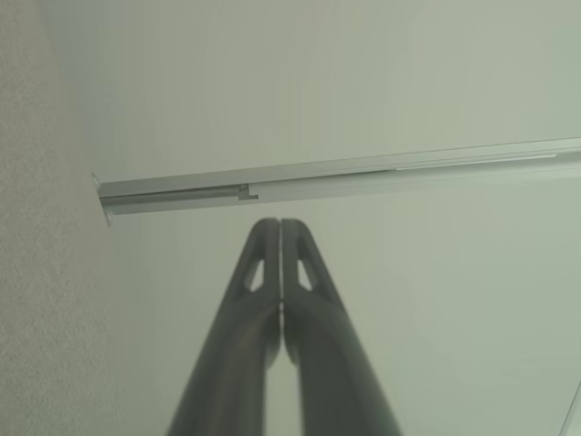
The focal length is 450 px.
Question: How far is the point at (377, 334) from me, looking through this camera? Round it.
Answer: approximately 93 cm

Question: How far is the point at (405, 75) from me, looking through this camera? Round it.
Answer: approximately 63 cm

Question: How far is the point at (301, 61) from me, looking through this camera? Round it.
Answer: approximately 61 cm

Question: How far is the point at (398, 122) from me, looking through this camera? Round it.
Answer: approximately 67 cm

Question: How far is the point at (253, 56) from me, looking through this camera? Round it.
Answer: approximately 60 cm

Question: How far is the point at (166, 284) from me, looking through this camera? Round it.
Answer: approximately 83 cm

